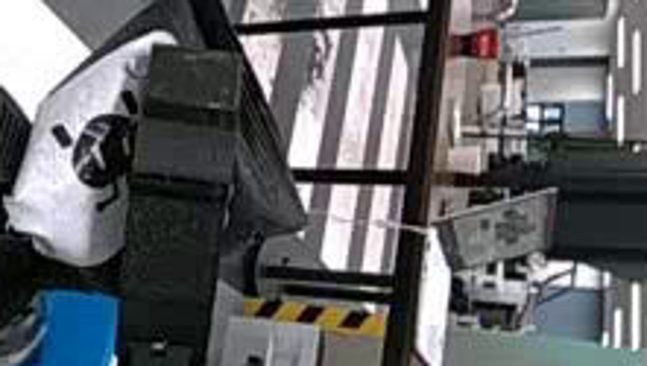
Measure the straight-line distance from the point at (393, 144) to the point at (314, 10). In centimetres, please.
203 cm
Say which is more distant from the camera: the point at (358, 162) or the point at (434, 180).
the point at (358, 162)
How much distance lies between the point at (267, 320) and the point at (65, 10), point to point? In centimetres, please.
143 cm
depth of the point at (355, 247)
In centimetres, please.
433 cm
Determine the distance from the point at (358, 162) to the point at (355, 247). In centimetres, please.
58 cm
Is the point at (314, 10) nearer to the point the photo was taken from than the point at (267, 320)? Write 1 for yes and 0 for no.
0
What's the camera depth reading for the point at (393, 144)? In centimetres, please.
530 cm
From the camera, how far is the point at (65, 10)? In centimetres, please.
163 cm
